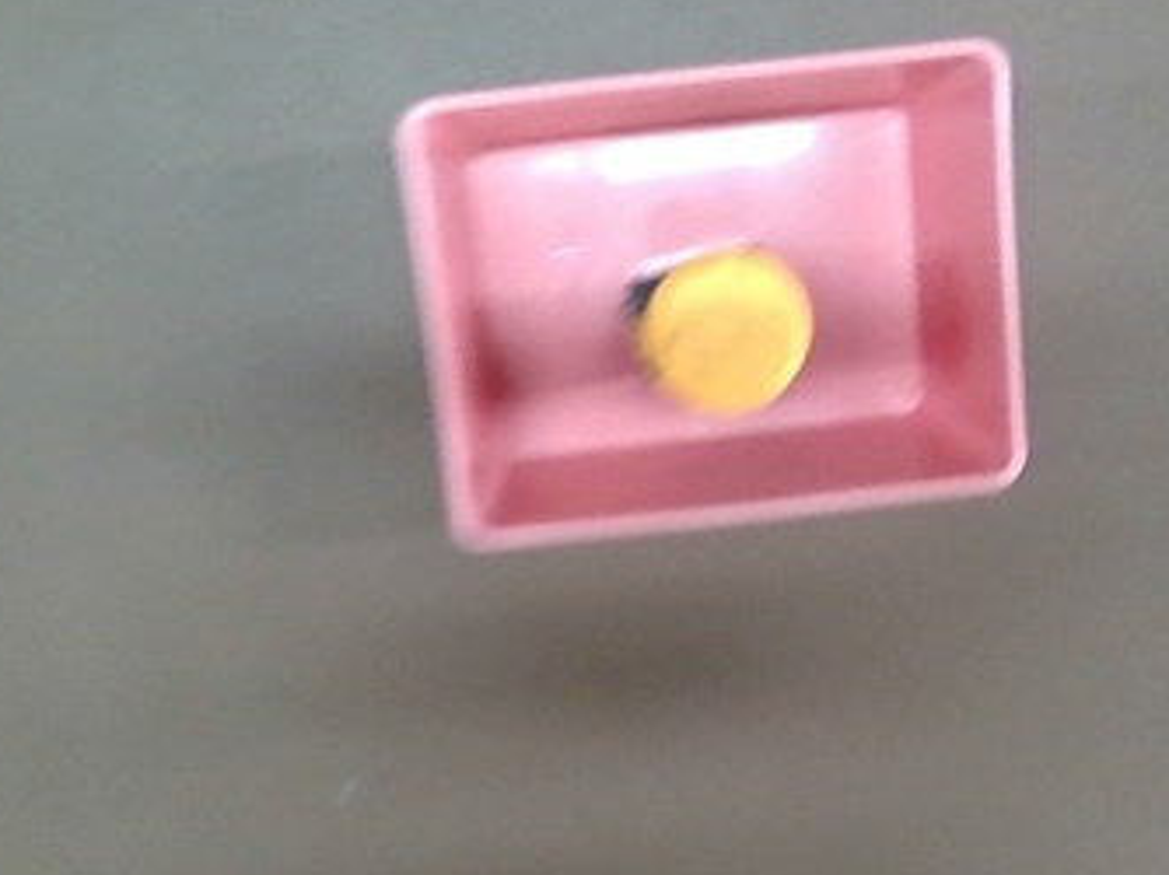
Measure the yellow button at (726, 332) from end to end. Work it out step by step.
True size: about 4.1 cm
Opposite edges: (638, 332), (810, 332)
Size in the image = 810 - 638 = 172 px
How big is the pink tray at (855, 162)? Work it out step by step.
True size: about 14.6 cm
Opposite edges: (426, 327), (1014, 263)
Size in the image = sqrt((1014 - 426)^2 + (327 - 263)^2) = 591 px
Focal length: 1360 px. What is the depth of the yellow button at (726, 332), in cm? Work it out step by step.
Depth = focal length * true size / size in the image = 1360 * 4.1 / 172 = 32.4 cm
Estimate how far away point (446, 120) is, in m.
0.330
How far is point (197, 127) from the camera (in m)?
0.383
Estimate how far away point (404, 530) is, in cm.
41.1
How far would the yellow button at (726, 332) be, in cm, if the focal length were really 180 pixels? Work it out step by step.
Depth = focal length * true size / size in the image = 180 * 4.1 / 172 = 4.3 cm
